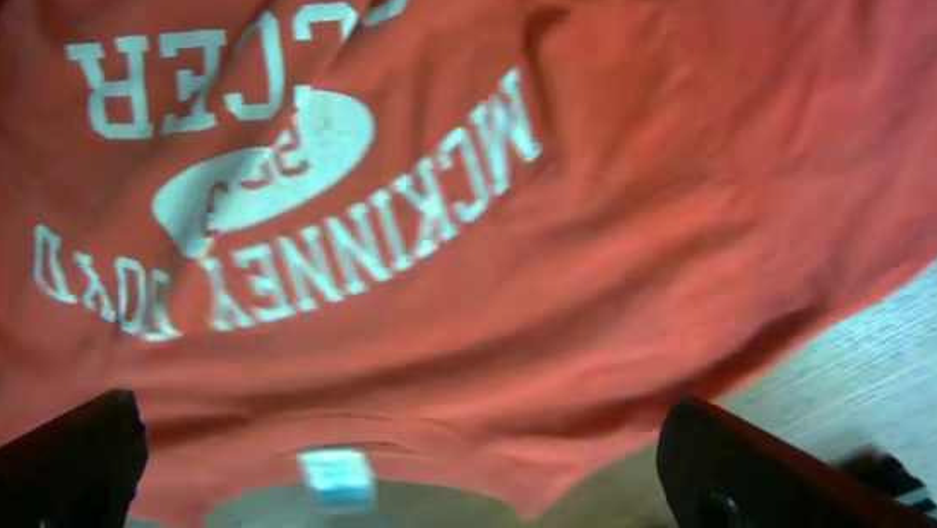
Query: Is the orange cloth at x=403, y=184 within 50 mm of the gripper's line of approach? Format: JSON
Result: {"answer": true}
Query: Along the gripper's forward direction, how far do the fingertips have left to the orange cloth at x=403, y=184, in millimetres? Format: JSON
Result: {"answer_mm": 185}
